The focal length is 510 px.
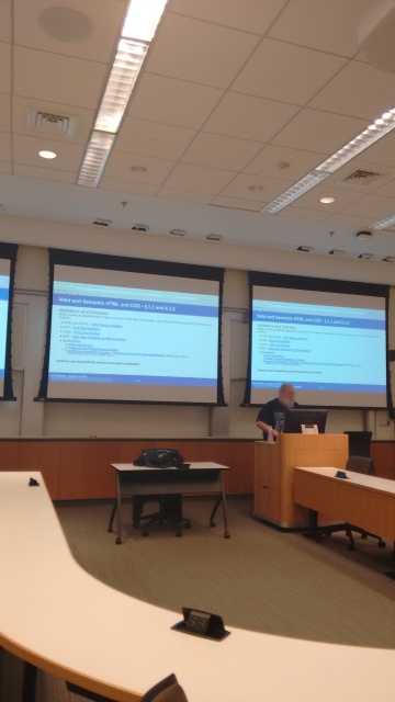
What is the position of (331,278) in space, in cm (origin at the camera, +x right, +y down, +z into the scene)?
(208, -113, 784)

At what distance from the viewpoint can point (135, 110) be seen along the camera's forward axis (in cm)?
384

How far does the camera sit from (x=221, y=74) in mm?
3395

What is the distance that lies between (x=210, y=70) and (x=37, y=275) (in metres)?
4.06

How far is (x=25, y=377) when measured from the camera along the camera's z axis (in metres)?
6.43

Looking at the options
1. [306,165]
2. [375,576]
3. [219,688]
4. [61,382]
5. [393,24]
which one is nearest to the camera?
[219,688]

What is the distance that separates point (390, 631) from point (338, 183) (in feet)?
12.8

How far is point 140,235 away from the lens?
274 inches

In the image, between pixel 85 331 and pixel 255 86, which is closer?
pixel 255 86

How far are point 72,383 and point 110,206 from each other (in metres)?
2.23

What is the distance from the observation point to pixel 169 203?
5770 millimetres

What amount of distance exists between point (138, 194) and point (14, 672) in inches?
175

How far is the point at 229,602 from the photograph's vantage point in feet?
10.7

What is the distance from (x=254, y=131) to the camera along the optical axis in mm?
4086

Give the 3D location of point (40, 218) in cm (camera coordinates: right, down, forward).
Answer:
(-201, -168, 646)

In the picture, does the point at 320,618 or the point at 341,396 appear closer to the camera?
the point at 320,618

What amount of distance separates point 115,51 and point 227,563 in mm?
3795

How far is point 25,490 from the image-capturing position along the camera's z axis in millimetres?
3199

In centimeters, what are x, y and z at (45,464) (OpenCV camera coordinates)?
(-180, 134, 600)

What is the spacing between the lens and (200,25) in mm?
2971

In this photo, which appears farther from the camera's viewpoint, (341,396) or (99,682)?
(341,396)

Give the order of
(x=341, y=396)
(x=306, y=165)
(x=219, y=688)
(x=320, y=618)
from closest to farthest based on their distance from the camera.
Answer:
(x=219, y=688) → (x=320, y=618) → (x=306, y=165) → (x=341, y=396)

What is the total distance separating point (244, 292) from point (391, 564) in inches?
172
